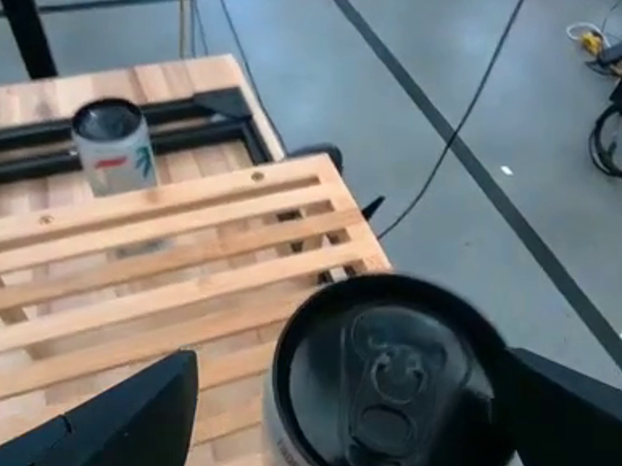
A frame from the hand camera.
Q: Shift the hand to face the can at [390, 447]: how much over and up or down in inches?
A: Move 0.3 in right and 0.4 in down.
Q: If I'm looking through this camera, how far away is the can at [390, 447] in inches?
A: About 4.0 in from the camera.
